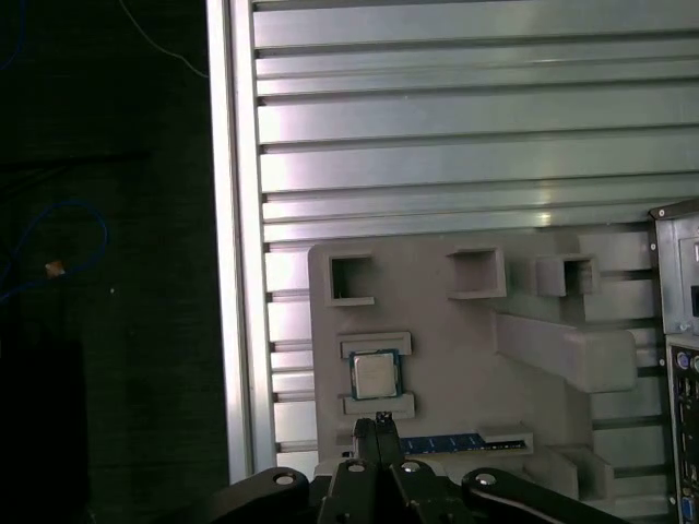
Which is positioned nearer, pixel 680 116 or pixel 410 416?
pixel 410 416

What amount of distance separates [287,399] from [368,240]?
0.466ft

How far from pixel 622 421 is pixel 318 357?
25.3cm

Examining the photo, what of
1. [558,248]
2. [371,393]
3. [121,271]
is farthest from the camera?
[121,271]

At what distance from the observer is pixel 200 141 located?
119.7cm

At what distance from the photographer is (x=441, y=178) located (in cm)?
35.1

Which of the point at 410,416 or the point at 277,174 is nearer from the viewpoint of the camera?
the point at 410,416

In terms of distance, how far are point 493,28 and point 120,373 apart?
120.8cm

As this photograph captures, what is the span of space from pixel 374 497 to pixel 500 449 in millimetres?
255

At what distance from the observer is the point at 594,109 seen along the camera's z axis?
13.97 inches

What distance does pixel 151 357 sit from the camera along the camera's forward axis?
3.859 feet

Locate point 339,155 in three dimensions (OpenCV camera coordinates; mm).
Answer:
(-9, -90, 350)

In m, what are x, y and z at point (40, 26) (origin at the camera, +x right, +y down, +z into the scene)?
(-0.863, -0.672, 1.195)

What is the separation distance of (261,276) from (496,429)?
21.8 cm

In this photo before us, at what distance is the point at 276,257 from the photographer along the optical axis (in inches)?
13.64

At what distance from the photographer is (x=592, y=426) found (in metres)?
0.34

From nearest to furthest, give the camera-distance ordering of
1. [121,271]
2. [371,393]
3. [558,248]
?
[371,393] < [558,248] < [121,271]

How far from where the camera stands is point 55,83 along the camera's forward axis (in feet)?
3.90

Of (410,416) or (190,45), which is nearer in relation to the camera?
(410,416)

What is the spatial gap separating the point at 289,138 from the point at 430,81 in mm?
125

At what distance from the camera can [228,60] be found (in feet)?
1.16

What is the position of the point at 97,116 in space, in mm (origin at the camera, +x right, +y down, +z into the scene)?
(-702, -421, 1191)

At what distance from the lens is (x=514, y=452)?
0.31m
